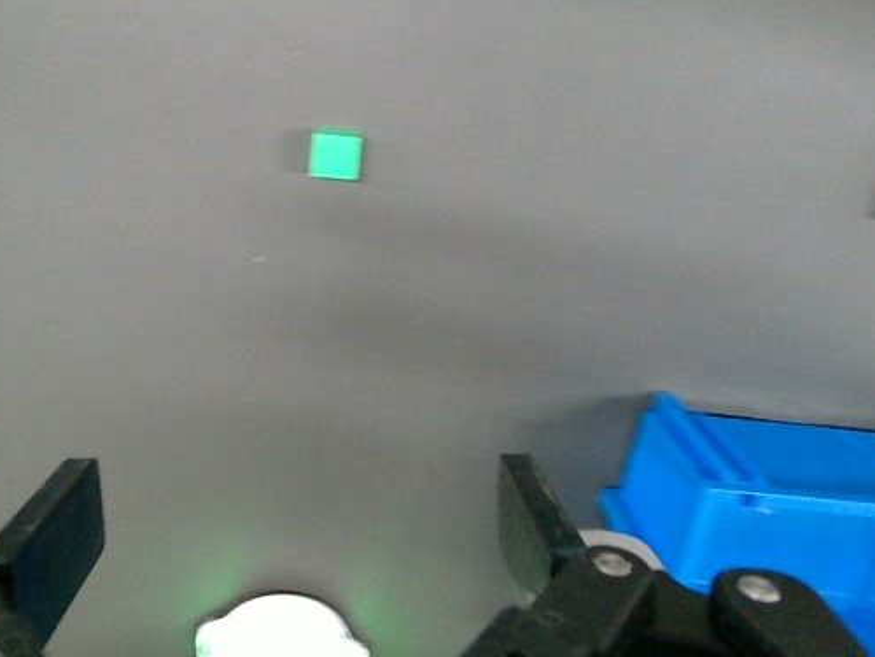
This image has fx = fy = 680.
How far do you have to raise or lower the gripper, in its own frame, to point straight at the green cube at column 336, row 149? You'd move 10.4 centimetres up.
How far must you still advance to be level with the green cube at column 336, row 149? 39.3 centimetres or so.
